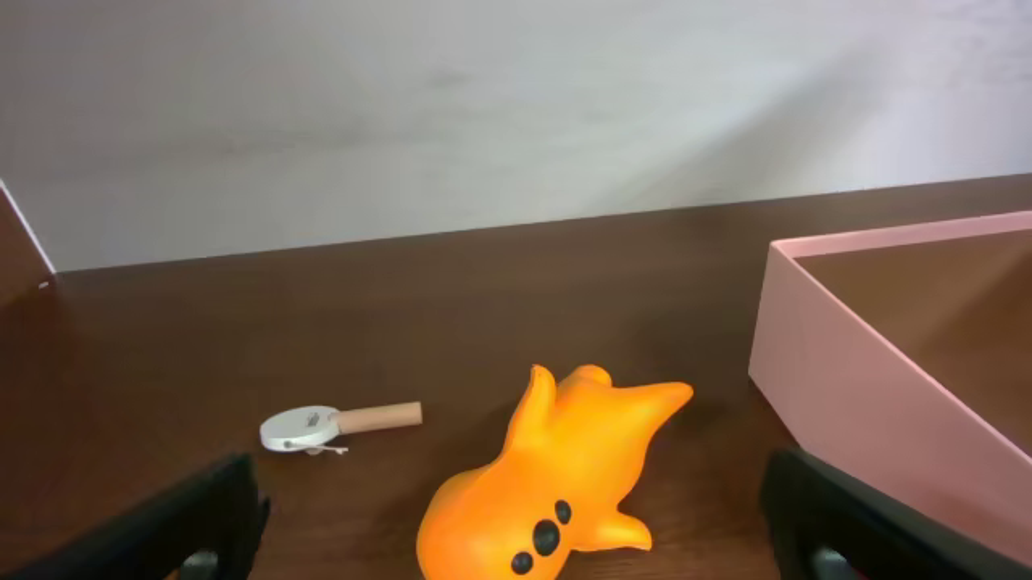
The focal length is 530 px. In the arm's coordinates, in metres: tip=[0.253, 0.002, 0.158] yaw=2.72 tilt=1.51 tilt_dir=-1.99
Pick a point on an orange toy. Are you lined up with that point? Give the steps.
Orange toy: at (521, 509)
Spot straight below the gripper: below the picture
Error right in the picture: about -0.008 m
Error up in the picture: about 0.076 m
Picture right, in the arm's axes = (cos(yaw), sin(yaw)) = (cos(2.72), sin(2.72)) = (-0.912, 0.409)
Picture up, in the arm's axes = (-sin(yaw), cos(yaw)) = (-0.409, -0.912)
Move = error right * picture right + error up * picture up = -0.008 * (-0.912, 0.409) + 0.076 * (-0.409, -0.912) = (-0.024, -0.073) m
Target = tip + move = (0.253, 0.002) + (-0.024, -0.073) = (0.229, -0.071) m
Length of the move = sqrt((-0.024)^2 + (-0.073)^2) = 0.077 m
Lined up (within 0.02 m)? 0.077 >= 0.02, so no
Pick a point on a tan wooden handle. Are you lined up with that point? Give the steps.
Tan wooden handle: at (392, 416)
Spot straight below the gripper: below the picture
Error right in the picture: about -0.095 m
Error up in the picture: about 0.190 m
Picture right, in the arm's axes = (cos(yaw), sin(yaw)) = (cos(2.72), sin(2.72)) = (-0.912, 0.409)
Picture up, in the arm's axes = (-sin(yaw), cos(yaw)) = (-0.409, -0.912)
Move = error right * picture right + error up * picture up = -0.095 * (-0.912, 0.409) + 0.190 * (-0.409, -0.912) = (0.009, -0.212) m
Target = tip + move = (0.253, 0.002) + (0.009, -0.212) = (0.262, -0.210) m
Length of the move = sqrt(0.009^2 + (-0.212)^2) = 0.212 m
Lined up (within 0.02 m)? 0.212 >= 0.02, so no
